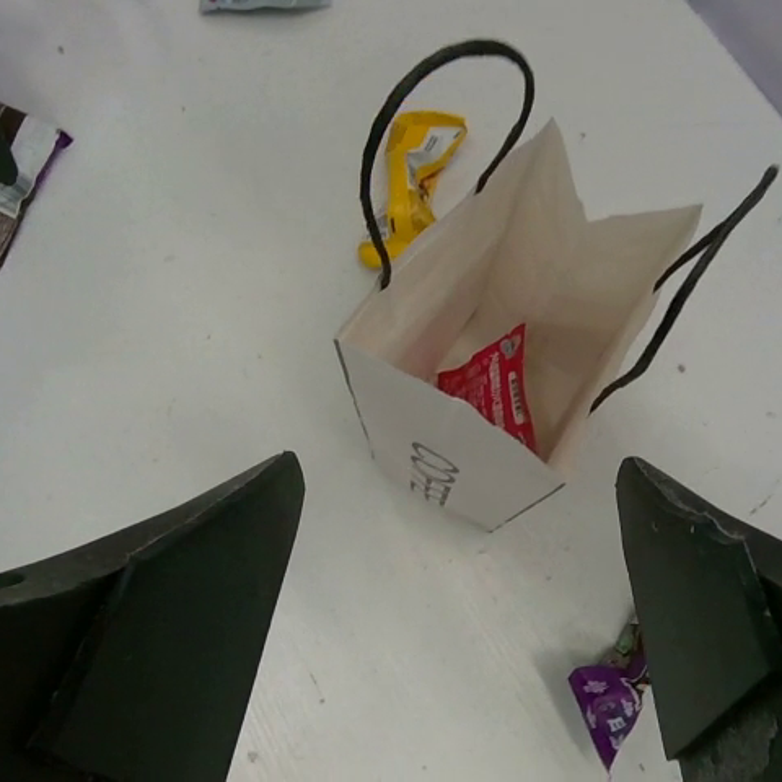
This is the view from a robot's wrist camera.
Point to a purple snack, then give the depth in millimetres.
x=608, y=706, 362 mm
Straight-line distance, gripper fingertips to the red snack in millimetres?
241 mm
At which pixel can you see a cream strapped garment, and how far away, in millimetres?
This photo doesn't show any cream strapped garment.
